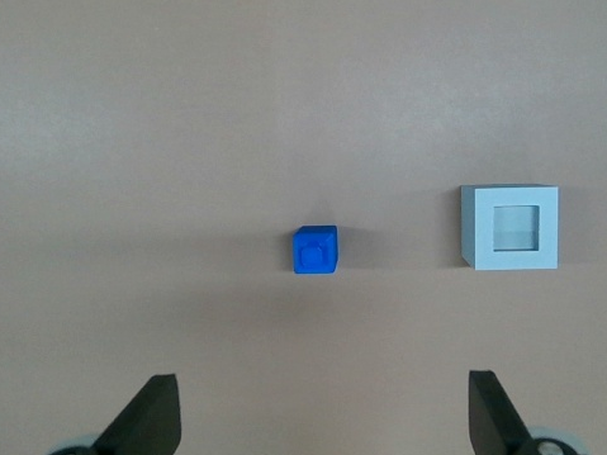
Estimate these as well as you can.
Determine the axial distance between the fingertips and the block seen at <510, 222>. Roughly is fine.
Looks like 38 cm.
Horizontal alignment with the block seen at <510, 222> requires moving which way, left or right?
Easy: right.
